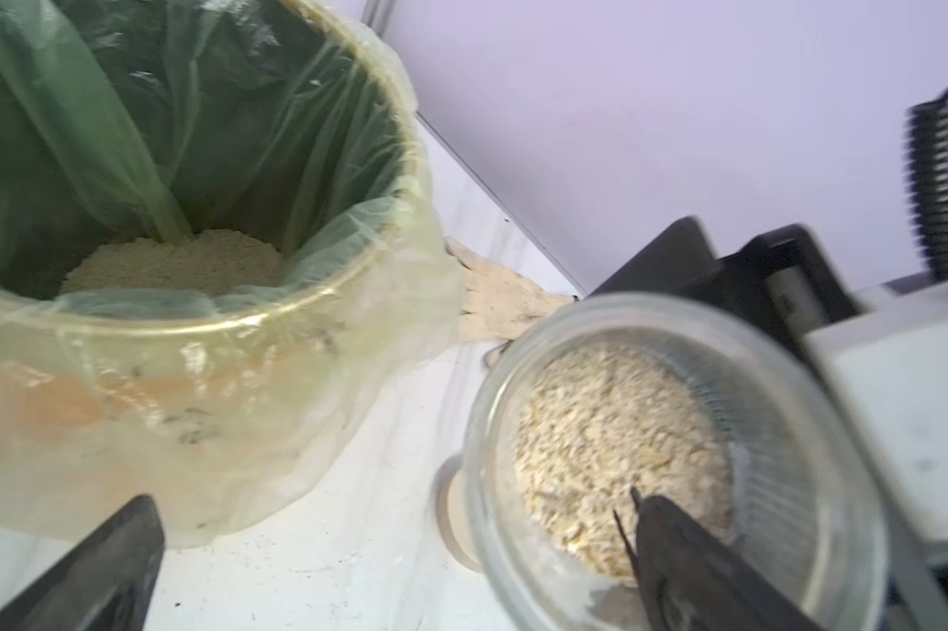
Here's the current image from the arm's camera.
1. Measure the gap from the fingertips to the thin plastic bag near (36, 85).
approx. 27.6 centimetres
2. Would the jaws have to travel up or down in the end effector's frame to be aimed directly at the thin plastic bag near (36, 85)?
up
